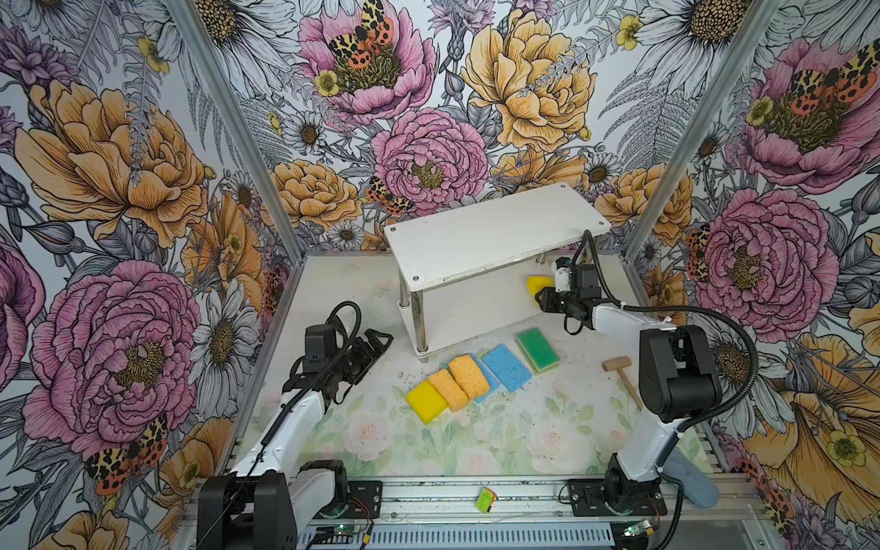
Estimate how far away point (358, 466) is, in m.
0.80
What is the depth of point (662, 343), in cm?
52.4
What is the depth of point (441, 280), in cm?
71.1
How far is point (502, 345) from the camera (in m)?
1.01
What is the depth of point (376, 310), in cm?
109.3
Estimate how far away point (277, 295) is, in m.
1.16
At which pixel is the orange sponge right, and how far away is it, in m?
(468, 376), 0.896 m
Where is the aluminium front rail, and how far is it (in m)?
(712, 496), 0.743 m
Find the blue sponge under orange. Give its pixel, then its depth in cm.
(492, 379), 92.2 cm
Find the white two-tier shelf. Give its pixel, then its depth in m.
(465, 274), 0.726 m
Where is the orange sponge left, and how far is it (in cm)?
(454, 399), 87.2 cm
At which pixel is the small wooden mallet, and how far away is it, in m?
(613, 364), 0.953 m
